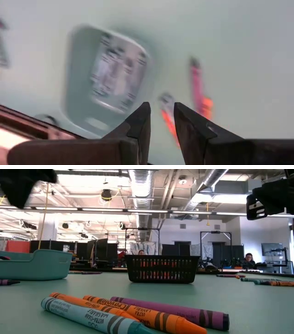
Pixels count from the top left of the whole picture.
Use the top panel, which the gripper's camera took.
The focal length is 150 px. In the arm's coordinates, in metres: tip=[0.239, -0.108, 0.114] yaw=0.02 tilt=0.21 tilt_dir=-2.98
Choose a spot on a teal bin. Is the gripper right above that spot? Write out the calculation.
Teal bin: pixel (82, 78)
Where the gripper would land: (172, 65)
Error right in the picture ≈ -0.168 m
Error up in the picture ≈ -0.035 m
Picture right, in the arm's axes = (cos(yaw), sin(yaw)) = (cos(0.02), sin(0.02)) = (1.000, 0.020)
Picture up, in the arm's axes = (-sin(yaw), cos(yaw)) = (-0.020, 1.000)
Move = error right * picture right + error up * picture up = -0.168 * (1.000, 0.020) + (-0.035) * (-0.020, 1.000) = (-0.167, -0.038) m
Target = tip + move = (0.239, -0.108) + (-0.167, -0.038) = (0.072, -0.146) m
Length of the move = sqrt((-0.167)^2 + (-0.038)^2) = 0.171 m
Lined up (within 0.02 m)? 0.171 >= 0.02, so no
